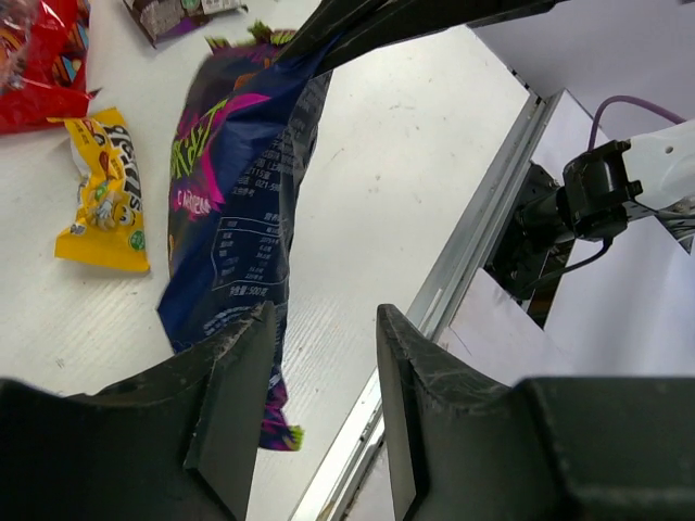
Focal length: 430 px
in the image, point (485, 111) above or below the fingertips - Above.
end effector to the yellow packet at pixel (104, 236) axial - 12.2 centimetres.
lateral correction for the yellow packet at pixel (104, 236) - Left by 16.1 centimetres.
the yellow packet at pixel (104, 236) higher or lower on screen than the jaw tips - Higher.
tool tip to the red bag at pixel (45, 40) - 31.6 centimetres.
